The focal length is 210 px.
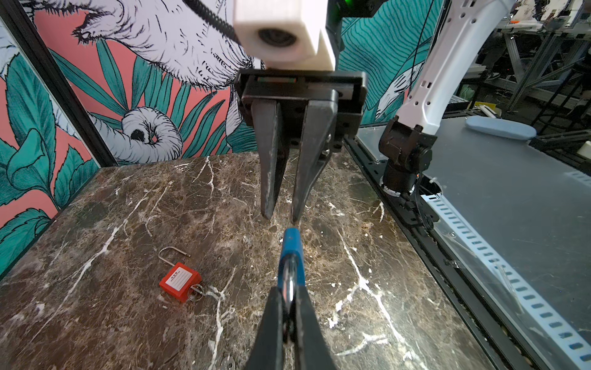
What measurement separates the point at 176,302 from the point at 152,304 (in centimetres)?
3.5

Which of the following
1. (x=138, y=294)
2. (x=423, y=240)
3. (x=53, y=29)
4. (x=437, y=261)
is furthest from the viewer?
(x=53, y=29)

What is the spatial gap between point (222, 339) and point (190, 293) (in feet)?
0.27

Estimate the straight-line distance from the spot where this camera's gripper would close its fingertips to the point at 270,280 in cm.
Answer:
26.2

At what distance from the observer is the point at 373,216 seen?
1.390 feet

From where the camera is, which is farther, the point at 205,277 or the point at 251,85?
the point at 205,277

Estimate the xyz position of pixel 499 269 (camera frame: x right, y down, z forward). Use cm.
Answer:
(33.2, 13.5, 32.7)

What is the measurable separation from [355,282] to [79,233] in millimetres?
533

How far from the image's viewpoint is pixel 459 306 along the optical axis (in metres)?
0.29

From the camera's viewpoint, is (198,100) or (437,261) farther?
(198,100)

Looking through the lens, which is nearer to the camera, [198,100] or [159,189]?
[159,189]

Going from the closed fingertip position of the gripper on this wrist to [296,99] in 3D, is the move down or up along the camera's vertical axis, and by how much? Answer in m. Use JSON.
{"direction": "up", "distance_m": 0.103}

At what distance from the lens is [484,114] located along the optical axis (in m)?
0.76

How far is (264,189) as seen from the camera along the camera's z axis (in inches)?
5.60

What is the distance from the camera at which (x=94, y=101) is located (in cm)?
56.0

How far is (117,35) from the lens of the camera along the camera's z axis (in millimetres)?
491

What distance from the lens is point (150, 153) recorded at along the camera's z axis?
66.8 centimetres

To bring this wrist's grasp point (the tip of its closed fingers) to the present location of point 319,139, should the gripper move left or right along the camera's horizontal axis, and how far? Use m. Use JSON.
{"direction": "right", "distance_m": 0.021}

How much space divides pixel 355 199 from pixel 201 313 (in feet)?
1.15

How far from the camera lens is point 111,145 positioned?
63.3 cm

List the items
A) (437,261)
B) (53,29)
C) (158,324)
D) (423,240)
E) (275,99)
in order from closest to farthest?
(275,99) < (158,324) < (437,261) < (423,240) < (53,29)

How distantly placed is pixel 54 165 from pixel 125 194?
0.19 m

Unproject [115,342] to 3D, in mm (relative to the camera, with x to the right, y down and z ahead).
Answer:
(-233, 206, 278)

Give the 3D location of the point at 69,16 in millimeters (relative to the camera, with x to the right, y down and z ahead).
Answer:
(-489, -336, 459)

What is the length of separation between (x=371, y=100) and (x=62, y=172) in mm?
885

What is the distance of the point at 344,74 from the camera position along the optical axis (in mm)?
149

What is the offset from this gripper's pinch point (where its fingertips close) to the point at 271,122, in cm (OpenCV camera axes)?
(-1.2, -8.8, 5.3)
